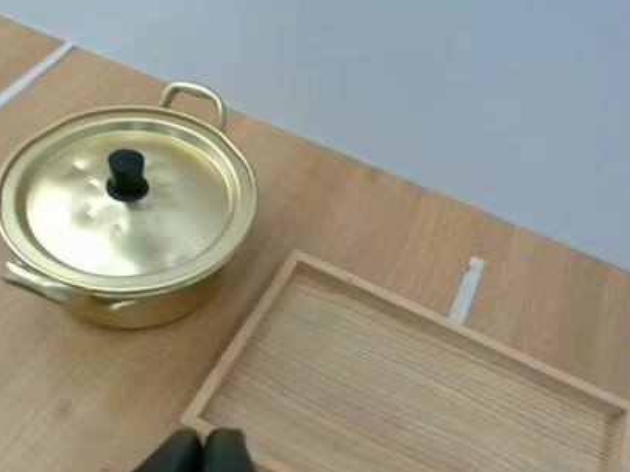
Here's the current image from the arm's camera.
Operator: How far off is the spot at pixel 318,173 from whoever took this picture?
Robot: About 54.3 cm.
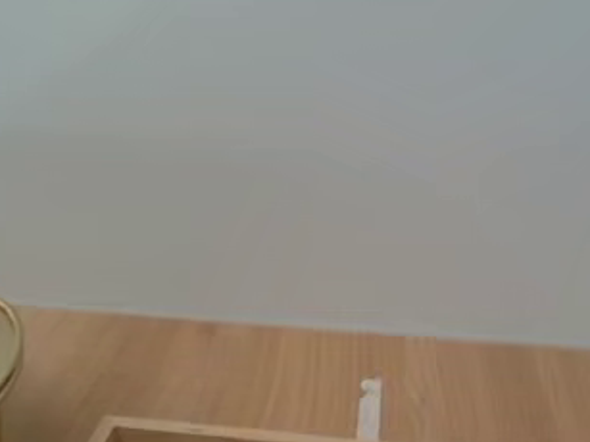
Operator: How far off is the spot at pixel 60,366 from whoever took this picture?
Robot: About 45.1 cm.
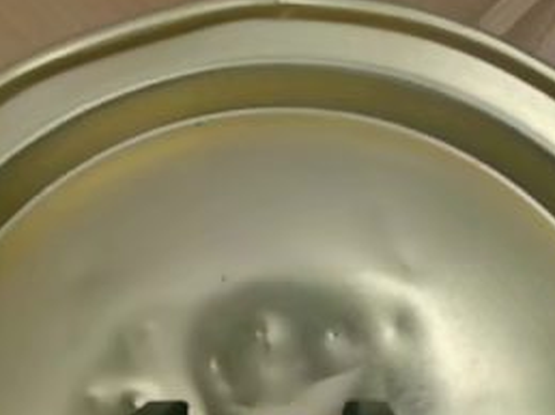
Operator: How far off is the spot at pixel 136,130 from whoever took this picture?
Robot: About 15.3 cm.
